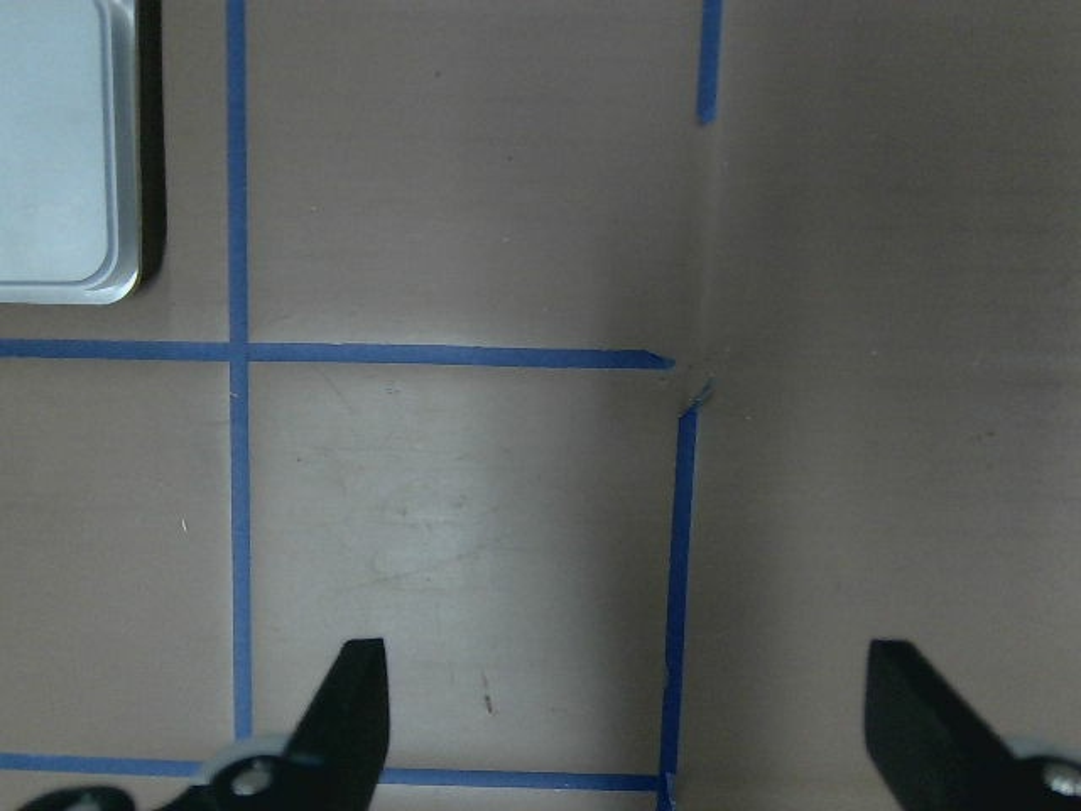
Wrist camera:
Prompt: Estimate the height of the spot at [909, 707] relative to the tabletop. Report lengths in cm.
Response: It's 30.6 cm up.

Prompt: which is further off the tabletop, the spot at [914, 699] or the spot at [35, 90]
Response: It's the spot at [914, 699].

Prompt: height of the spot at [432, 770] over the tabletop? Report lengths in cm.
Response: It's 0.0 cm up.

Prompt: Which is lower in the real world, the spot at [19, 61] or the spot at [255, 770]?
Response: It's the spot at [19, 61].

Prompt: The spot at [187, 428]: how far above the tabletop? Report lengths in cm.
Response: Its height is 0.0 cm.

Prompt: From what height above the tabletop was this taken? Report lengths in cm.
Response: The camera is at 41.7 cm.

